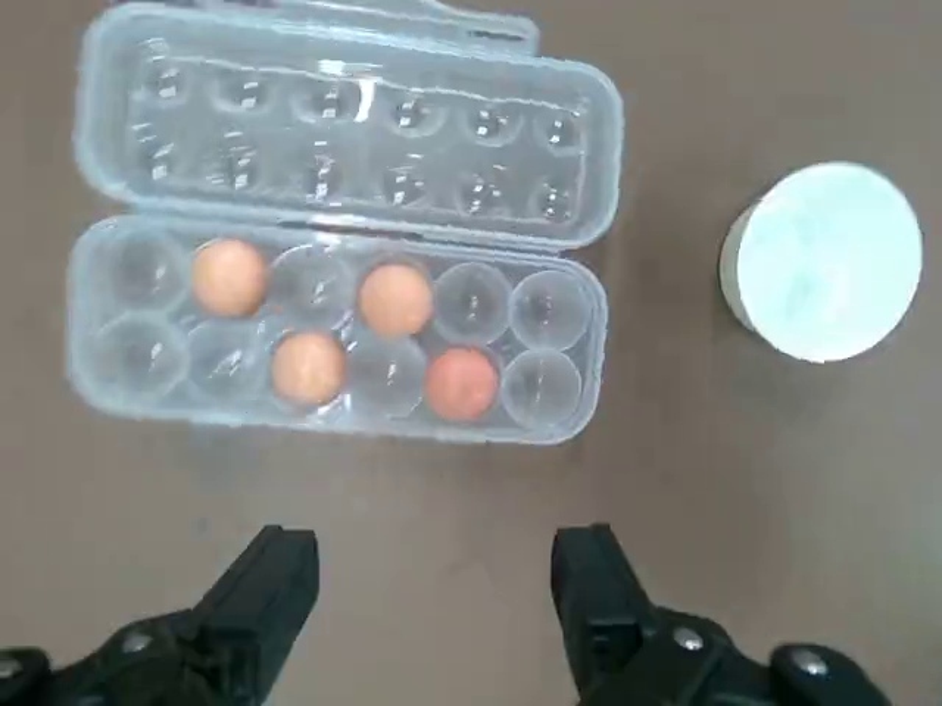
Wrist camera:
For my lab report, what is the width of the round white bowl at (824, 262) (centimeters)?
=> Just about 12.1 centimeters.
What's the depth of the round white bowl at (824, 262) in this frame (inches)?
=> 13.5 inches, roughly.
